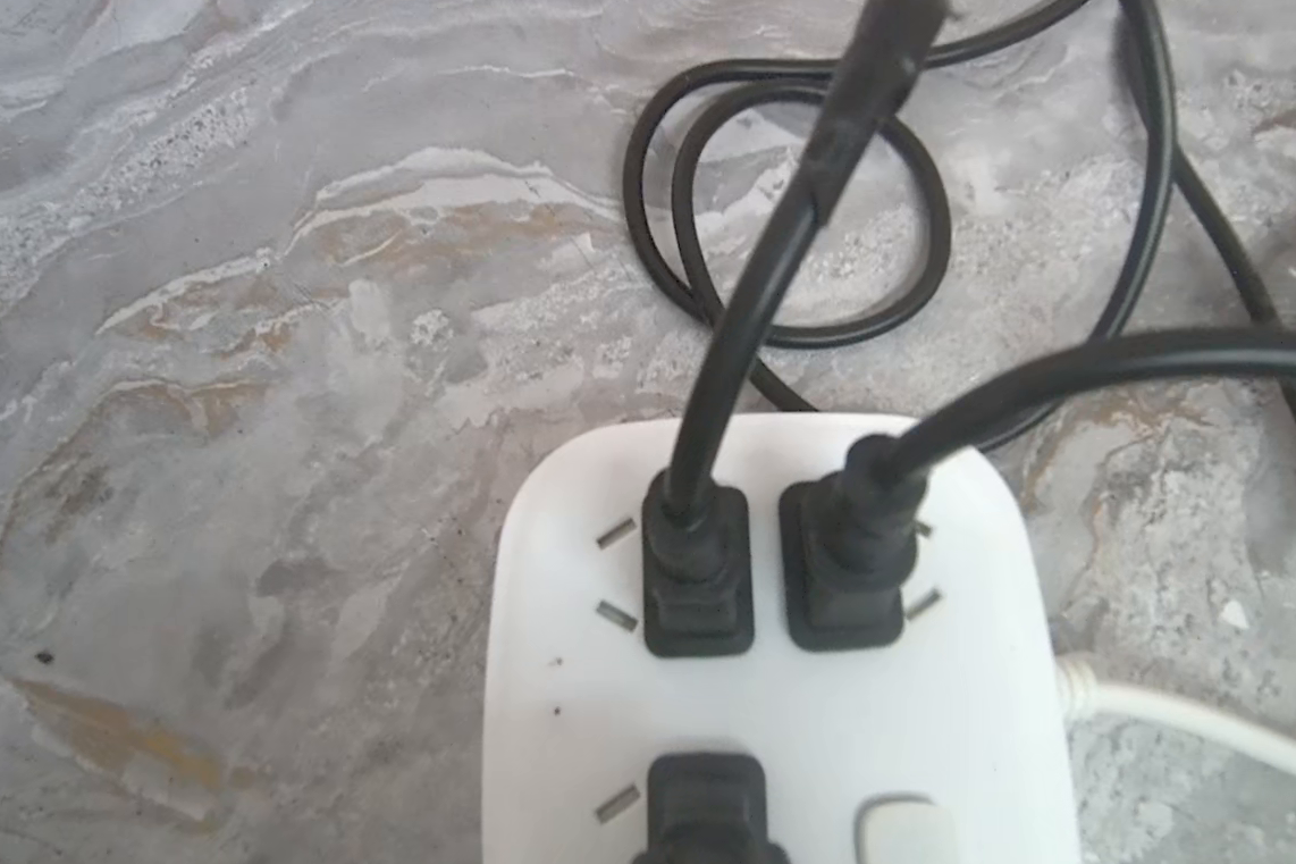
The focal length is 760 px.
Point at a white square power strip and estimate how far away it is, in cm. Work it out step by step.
Position in the image: (906, 739)
Edge pixels: (484, 735), (1063, 735)
Apparent size = 1063 - 484 = 579 px
Physical size ~ 9.3 cm
Distance = focal length * physical size / apparent size = 760 * 9.3 / 579 = 12.2 cm
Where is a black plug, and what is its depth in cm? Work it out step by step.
Position in the image: (831, 579)
Edge pixels: (783, 548), (916, 538)
Apparent size = sqrt((916 - 783)**2 + (548 - 538)**2) = 133 px
Physical size ~ 2.1 cm
Distance = focal length * physical size / apparent size = 760 * 2.1 / 133 = 12.0 cm
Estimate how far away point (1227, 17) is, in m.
0.207
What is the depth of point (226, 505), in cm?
16.0
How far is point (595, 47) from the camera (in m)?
0.198
